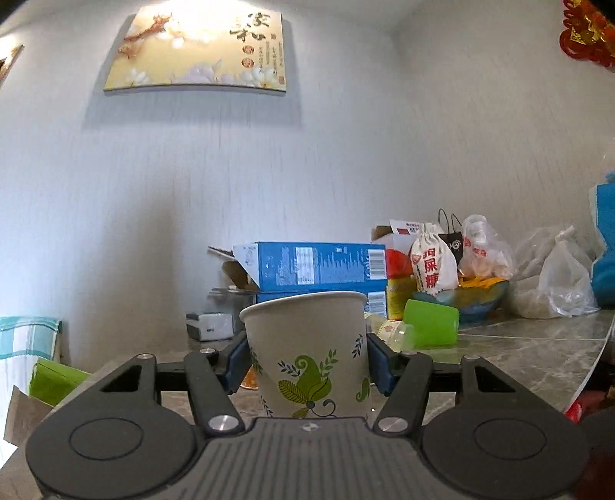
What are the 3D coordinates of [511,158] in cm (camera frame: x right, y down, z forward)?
(73.9, -41.2, 77.7)

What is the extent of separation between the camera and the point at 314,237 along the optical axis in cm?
92.9

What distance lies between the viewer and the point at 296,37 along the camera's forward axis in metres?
0.991

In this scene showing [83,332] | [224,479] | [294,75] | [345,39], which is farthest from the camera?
[345,39]

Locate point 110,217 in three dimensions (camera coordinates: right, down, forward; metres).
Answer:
(-0.584, -0.162, 0.694)

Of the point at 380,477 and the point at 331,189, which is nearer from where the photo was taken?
the point at 380,477

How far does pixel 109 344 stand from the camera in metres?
0.656

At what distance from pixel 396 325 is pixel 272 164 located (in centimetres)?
75.1

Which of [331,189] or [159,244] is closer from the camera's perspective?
[159,244]

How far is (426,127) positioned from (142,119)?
1195mm

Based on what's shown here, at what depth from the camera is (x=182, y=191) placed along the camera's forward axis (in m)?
0.785

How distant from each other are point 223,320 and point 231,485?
64.6 centimetres

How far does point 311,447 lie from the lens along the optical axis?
0.052m

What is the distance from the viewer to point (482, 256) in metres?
0.563

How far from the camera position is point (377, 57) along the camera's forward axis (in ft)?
3.816

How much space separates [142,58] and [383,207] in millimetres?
1122

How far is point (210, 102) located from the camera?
0.833m

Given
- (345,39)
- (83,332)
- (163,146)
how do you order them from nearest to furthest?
(83,332) < (163,146) < (345,39)

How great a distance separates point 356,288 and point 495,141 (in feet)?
2.694

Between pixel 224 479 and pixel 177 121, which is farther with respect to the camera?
pixel 177 121

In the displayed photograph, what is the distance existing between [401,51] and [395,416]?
70.11 inches

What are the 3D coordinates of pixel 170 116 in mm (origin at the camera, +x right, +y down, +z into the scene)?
(-458, -523, 780)

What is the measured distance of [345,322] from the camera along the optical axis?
11.9cm
